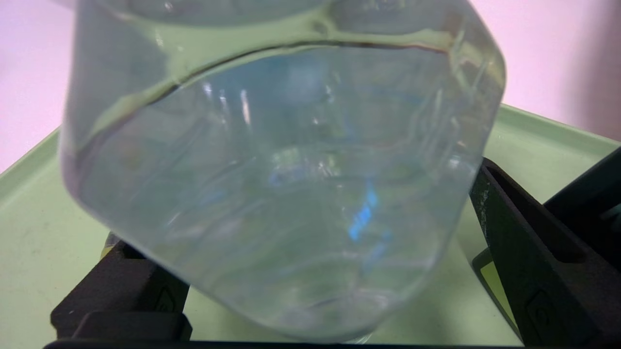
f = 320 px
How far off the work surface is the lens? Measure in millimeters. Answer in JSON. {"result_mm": 160}
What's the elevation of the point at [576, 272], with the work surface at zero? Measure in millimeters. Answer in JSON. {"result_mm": 86}
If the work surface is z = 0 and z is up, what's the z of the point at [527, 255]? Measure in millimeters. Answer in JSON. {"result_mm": 78}
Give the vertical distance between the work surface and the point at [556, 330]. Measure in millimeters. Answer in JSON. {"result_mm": 80}
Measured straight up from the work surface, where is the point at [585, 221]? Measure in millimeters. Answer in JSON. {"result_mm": 81}
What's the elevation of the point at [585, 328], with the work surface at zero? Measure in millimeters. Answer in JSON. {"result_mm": 87}
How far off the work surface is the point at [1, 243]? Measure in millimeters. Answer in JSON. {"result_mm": 0}
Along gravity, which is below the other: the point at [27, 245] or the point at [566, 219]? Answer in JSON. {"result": "point at [27, 245]"}
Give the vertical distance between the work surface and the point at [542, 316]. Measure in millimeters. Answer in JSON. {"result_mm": 76}
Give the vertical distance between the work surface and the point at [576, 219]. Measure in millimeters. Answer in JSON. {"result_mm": 81}
